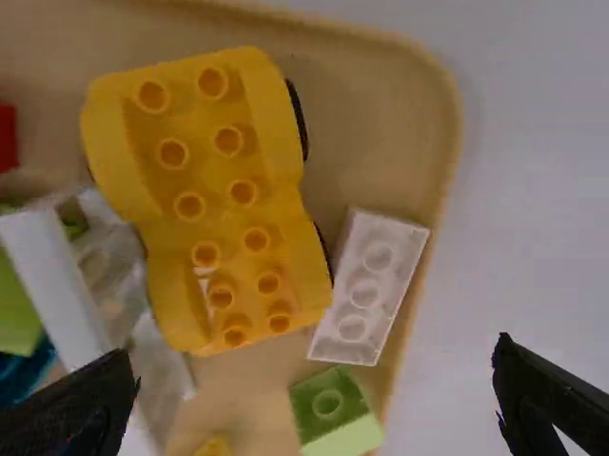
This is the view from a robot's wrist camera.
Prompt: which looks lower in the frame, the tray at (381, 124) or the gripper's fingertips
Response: the gripper's fingertips

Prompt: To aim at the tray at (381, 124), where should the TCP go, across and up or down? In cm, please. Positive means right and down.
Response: (+2.6, -4.7)

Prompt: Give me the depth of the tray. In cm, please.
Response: 14.2

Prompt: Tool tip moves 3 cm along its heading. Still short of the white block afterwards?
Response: yes

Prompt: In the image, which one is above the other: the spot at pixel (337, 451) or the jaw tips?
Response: the jaw tips

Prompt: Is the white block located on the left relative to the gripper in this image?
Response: no

